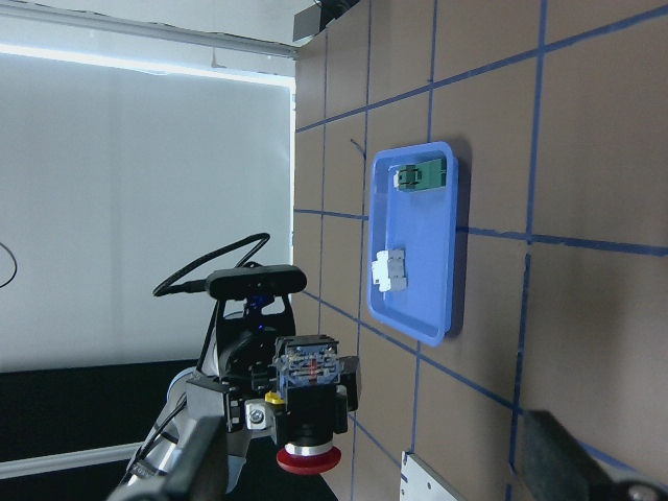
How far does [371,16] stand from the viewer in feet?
3.36

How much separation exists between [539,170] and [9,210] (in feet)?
6.85

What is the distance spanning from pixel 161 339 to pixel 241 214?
689 mm

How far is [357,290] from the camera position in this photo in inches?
43.55

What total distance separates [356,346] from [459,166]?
0.52m

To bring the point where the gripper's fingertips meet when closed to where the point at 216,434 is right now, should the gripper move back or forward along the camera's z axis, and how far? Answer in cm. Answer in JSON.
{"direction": "back", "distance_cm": 2.6}

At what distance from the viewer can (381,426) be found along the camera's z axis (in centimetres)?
101.5

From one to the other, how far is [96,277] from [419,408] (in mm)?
1727

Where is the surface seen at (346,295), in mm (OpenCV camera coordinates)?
(23, 108, 1159)

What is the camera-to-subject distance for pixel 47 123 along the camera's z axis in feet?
6.51

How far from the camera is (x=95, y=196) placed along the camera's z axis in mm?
2081

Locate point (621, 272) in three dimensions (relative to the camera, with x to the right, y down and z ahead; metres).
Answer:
(0.308, 0.024, 0.523)

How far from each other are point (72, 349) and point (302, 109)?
1524mm

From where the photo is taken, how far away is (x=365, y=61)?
1.05 metres

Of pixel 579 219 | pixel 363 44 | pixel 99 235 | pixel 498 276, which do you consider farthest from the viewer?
pixel 99 235

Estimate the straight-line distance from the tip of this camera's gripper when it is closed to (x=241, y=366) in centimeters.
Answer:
24.9

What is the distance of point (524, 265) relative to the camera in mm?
648

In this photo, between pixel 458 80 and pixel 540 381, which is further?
pixel 458 80

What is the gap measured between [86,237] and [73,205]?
145 millimetres

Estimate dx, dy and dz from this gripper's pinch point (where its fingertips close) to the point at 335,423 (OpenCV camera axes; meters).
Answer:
(-0.012, 0.058, 0.165)

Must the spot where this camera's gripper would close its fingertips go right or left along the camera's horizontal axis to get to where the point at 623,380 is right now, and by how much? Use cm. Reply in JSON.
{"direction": "right", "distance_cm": 29.9}

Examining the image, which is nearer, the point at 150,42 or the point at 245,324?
the point at 245,324

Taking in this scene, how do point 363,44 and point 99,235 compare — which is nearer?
point 363,44

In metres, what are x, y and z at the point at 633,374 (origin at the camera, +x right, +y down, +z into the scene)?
(0.314, 0.131, 0.512)

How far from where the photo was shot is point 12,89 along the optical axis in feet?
6.32

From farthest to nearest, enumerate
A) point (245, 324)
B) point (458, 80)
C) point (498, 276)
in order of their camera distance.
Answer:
1. point (458, 80)
2. point (498, 276)
3. point (245, 324)

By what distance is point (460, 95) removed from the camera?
76.2cm
